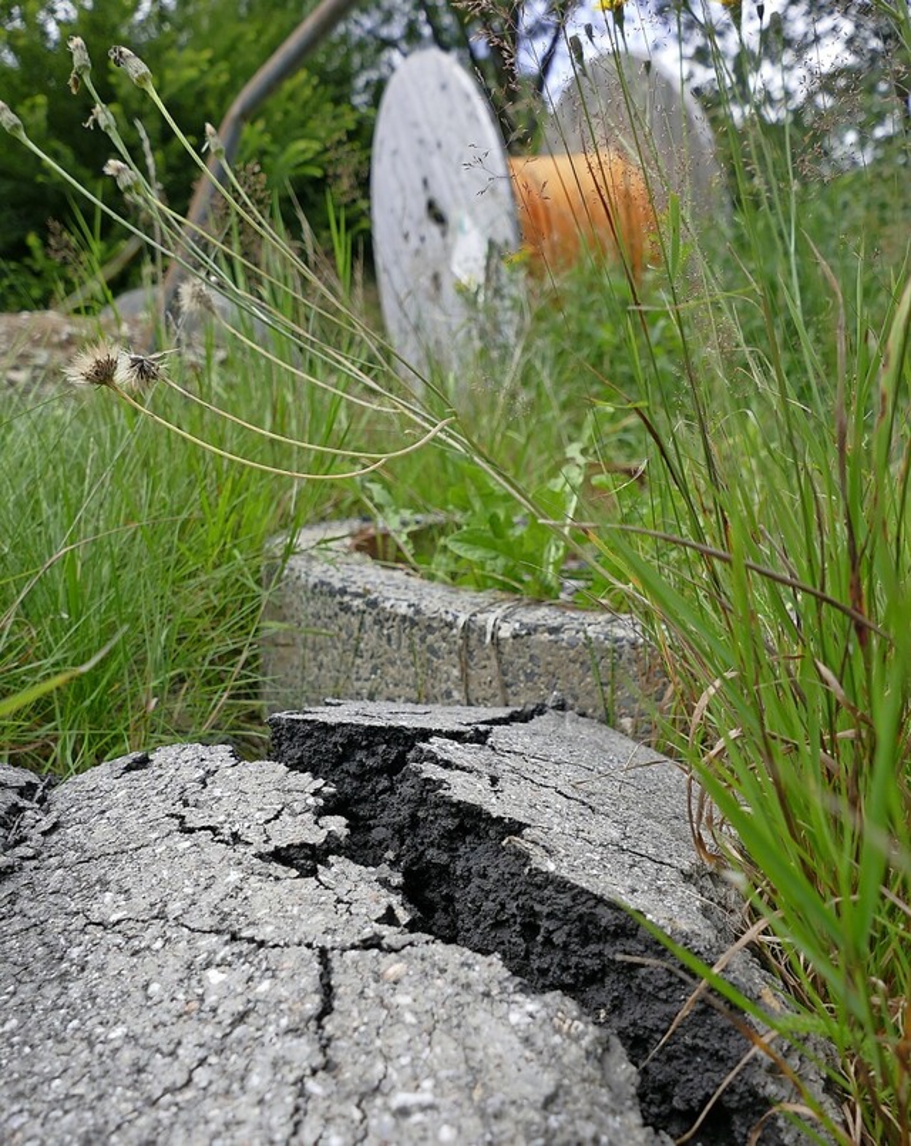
> What would you say the width of the wooden cable spool is?
a. 0.8 meters
b. 0.4 meters
c. 0.6 meters
d. 0.3 meters
a
> Which is the closer of the two, the wooden cable spool or the gray stone at <440, 641>?
a. the gray stone
b. the wooden cable spool
a
